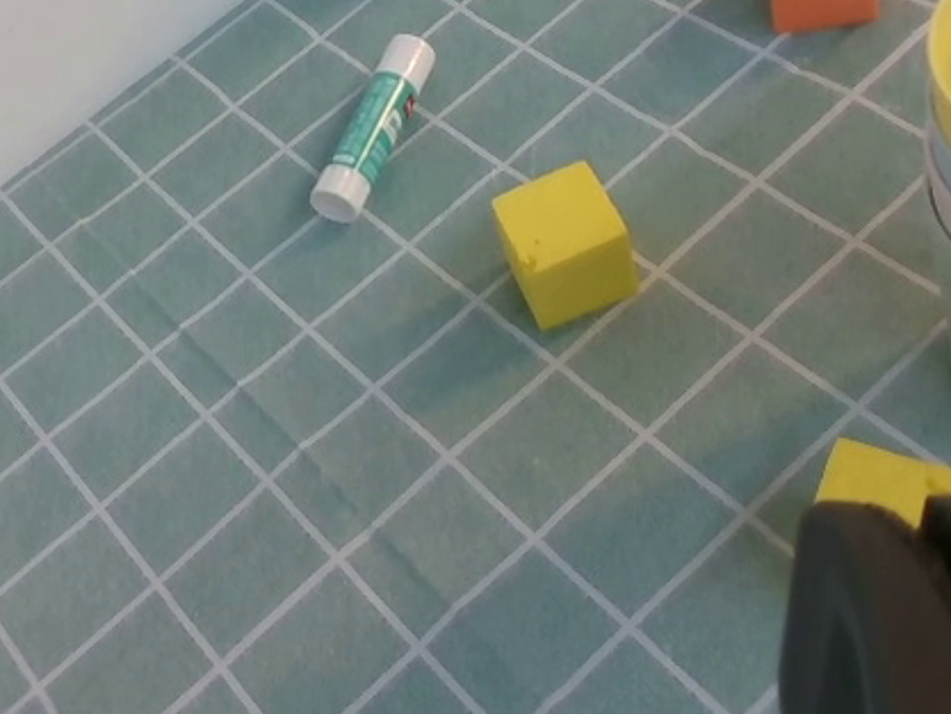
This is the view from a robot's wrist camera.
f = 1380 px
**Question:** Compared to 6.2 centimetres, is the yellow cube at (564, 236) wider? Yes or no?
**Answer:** no

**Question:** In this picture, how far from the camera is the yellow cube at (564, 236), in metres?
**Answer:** 0.441 metres

